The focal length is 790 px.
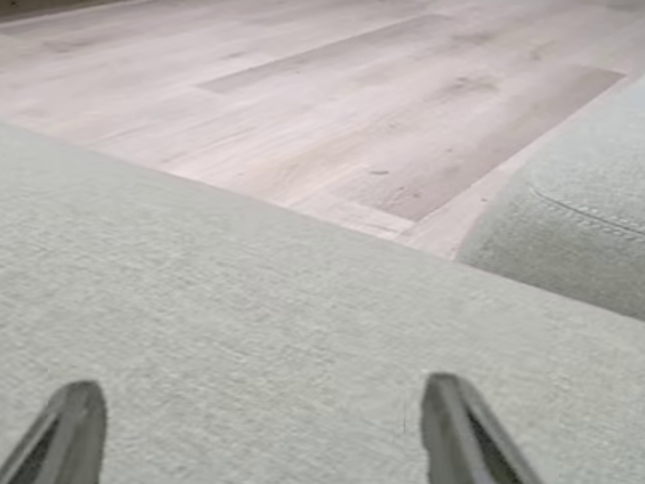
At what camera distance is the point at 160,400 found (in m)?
0.216

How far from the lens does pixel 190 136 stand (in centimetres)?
155.6

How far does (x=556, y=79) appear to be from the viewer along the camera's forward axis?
211.9cm

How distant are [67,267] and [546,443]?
174mm

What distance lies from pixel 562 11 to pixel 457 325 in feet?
9.454

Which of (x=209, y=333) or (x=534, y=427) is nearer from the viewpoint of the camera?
(x=534, y=427)

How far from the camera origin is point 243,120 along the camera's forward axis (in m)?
1.651

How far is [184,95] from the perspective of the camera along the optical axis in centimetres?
178.6

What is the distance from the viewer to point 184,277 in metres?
0.289

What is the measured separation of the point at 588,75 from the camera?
2170mm

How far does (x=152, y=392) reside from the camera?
21.8cm

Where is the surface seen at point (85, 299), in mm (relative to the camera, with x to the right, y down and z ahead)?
(-81, 20, 263)

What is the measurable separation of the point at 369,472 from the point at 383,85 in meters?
1.824

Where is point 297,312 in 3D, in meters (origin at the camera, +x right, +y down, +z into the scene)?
(-0.009, 0.025, 0.272)

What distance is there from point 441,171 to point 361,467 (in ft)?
4.273

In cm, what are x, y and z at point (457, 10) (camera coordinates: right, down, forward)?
(45.5, -78.7, 287.5)

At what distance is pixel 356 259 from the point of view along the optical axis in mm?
332

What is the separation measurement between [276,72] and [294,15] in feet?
2.227
